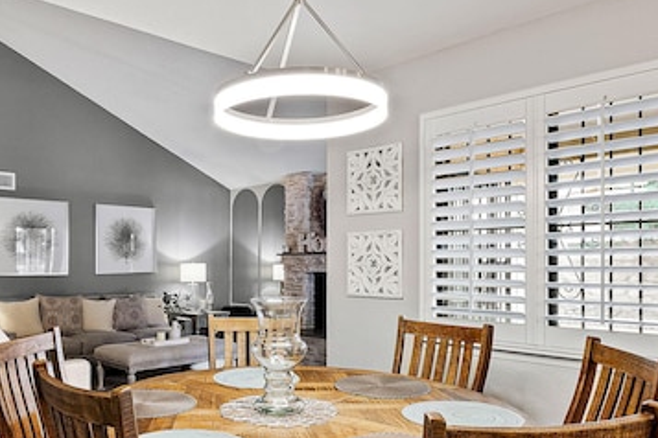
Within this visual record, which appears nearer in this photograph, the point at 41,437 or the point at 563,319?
the point at 41,437

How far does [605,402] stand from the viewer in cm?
190

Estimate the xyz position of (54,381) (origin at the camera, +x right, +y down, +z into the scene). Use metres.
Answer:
(-0.58, 0.34, 1.14)

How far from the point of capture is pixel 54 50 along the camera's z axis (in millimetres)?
6197

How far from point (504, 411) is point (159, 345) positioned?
4.13 m

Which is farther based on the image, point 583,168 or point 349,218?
point 349,218

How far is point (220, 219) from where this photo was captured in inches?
344

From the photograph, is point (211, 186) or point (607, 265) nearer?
point (607, 265)

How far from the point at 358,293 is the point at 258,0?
1.78 meters

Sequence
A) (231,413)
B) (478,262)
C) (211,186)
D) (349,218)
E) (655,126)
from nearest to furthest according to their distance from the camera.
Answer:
(231,413)
(655,126)
(478,262)
(349,218)
(211,186)

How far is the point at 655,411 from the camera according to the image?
1.08m

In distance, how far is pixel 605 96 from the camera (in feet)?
9.06

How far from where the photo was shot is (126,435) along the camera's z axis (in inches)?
41.2

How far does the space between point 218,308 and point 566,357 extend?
6.35m

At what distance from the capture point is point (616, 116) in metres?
2.74

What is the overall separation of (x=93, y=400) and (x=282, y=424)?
0.71 meters

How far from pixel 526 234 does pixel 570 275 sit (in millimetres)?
275

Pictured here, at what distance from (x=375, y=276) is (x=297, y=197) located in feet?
15.5

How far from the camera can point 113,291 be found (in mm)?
7213

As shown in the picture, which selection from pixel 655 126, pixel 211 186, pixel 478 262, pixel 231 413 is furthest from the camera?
pixel 211 186

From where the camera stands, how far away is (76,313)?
20.4 feet

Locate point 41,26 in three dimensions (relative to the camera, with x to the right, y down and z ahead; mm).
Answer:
(-2918, -1945, 5759)

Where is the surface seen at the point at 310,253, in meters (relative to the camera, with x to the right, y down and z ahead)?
(-0.28, 0.48, 7.97)
